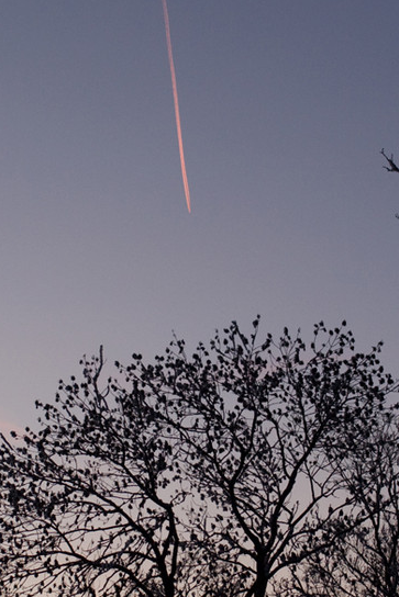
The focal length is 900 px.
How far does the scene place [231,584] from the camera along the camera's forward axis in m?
15.5

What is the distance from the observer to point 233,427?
16.2 meters

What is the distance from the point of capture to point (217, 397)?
1646 cm

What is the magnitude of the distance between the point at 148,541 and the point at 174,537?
1.51 feet

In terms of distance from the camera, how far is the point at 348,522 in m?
16.0

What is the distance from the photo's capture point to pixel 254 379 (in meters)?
16.4

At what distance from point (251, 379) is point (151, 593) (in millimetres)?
4226

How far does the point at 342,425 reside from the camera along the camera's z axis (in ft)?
53.0

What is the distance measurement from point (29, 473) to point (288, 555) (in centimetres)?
481

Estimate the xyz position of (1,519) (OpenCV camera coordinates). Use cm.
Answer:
(-348, 391, 1548)

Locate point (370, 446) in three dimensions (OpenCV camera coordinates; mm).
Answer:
(3113, 2698, 16269)

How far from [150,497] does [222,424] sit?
73.9 inches

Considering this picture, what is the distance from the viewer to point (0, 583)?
14.9m

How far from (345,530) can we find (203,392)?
3536 millimetres

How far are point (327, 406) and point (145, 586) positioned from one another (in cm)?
452

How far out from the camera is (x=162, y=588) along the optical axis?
50.2 feet

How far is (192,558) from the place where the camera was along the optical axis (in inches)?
613

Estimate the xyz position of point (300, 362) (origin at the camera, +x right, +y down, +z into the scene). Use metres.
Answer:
(1.85, 1.19, 16.44)
